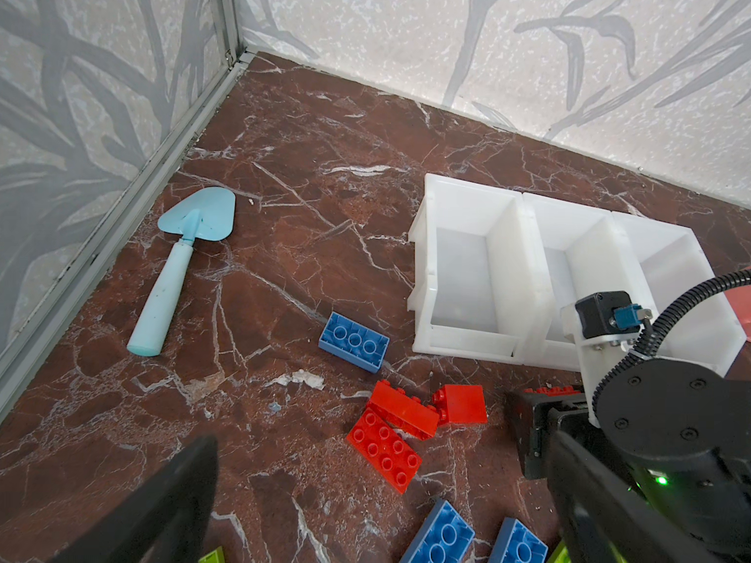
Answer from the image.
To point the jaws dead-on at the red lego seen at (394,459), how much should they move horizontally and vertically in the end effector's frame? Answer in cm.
1.4 cm right / 18.2 cm down.
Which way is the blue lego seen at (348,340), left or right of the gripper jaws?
Left.
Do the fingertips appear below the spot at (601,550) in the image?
No.
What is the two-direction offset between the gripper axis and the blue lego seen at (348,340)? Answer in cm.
2.9 cm left / 12.0 cm down.
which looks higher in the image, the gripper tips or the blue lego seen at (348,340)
The blue lego seen at (348,340).
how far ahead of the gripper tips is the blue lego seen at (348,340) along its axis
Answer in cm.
20.2 cm.
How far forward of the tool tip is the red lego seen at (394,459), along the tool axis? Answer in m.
0.126 m.
